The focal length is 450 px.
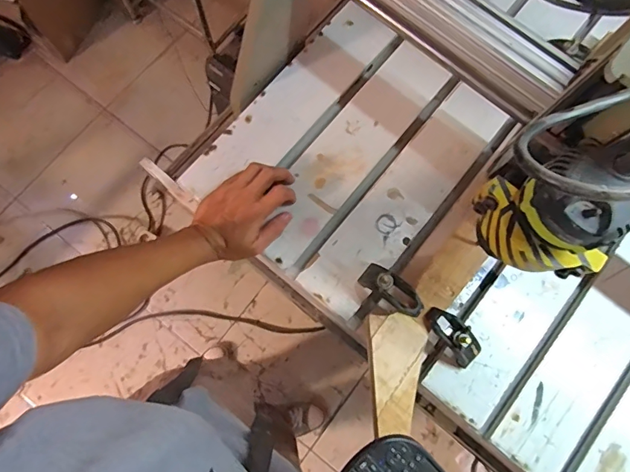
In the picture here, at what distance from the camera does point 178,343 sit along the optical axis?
1.32m

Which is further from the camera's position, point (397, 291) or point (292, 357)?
point (292, 357)

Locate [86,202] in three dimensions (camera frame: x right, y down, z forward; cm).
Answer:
(-73.3, -10.7, 144.3)

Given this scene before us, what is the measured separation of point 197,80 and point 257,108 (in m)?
0.97

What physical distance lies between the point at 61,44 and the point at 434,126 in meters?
1.34

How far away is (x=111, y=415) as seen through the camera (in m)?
0.33

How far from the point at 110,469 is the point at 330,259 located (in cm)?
37.7

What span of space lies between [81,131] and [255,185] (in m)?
1.15

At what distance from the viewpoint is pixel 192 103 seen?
1473 millimetres

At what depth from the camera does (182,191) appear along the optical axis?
625mm

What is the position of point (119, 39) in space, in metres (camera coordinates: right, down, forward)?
(-0.655, -0.661, 1.494)

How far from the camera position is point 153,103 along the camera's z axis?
1.48m

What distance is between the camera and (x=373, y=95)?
64.3cm

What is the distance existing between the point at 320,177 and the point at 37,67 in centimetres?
131.1

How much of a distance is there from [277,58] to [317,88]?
0.07m

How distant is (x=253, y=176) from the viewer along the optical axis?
565 mm

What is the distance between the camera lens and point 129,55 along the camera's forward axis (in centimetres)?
148.4

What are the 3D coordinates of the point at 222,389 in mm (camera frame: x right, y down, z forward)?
(-134, 224, 659)

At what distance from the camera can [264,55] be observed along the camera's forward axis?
23.65 inches

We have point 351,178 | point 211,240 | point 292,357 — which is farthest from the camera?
point 292,357

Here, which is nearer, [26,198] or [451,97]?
[451,97]

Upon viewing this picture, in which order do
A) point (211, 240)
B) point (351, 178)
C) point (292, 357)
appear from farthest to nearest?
point (292, 357), point (351, 178), point (211, 240)

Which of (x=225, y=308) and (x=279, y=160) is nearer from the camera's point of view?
(x=279, y=160)
